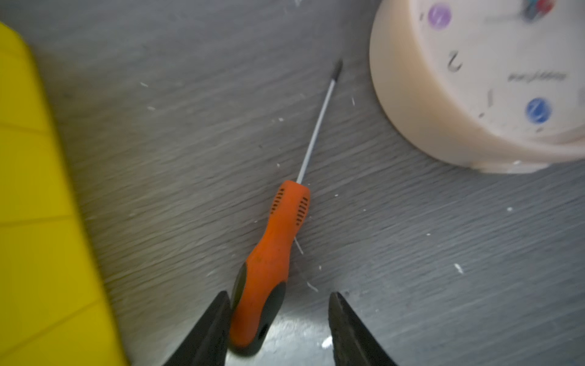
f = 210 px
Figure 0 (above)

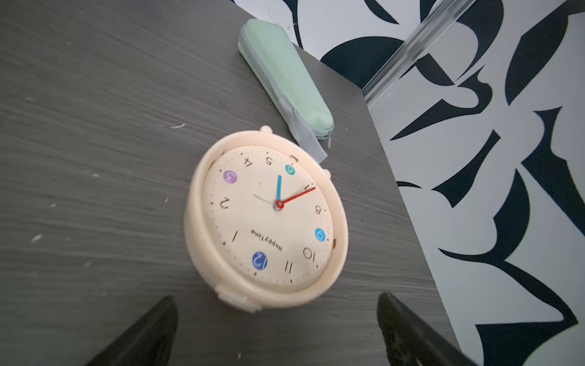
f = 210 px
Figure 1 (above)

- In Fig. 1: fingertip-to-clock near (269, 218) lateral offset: left 8mm
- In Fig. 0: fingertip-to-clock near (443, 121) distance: 101mm
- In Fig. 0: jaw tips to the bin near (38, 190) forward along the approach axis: 30mm
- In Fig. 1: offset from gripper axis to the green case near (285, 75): right 7mm, up 84mm
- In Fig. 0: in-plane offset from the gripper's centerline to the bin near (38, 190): left 121mm, up 38mm
